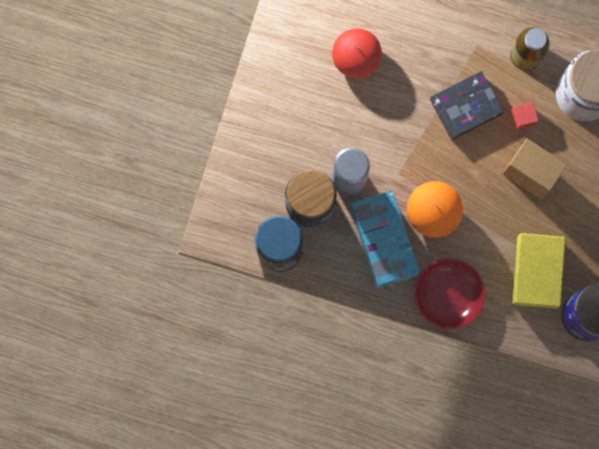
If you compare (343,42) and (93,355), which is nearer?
(343,42)

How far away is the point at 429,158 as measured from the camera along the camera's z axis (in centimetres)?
269.3

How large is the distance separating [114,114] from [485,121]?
3.614 feet

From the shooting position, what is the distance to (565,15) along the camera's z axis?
3580 millimetres

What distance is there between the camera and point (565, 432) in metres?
3.48

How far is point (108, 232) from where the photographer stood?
3.53 metres

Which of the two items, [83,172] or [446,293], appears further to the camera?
[83,172]

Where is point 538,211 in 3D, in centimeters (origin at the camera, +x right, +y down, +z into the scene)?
(36.5, -1.9, 268.3)

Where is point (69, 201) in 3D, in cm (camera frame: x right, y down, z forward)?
(-46.2, -4.6, 353.4)

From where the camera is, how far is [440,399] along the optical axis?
11.435 feet

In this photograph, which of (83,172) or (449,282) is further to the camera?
(83,172)

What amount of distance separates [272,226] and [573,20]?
1.28 meters

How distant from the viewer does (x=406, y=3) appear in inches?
107.23

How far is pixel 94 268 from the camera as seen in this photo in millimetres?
3517

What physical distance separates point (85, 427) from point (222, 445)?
273 millimetres

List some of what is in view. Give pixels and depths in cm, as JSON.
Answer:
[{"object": "block", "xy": [524, 115], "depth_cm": 267.0}]

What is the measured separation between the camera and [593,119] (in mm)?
2683

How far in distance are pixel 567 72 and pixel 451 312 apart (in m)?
0.40
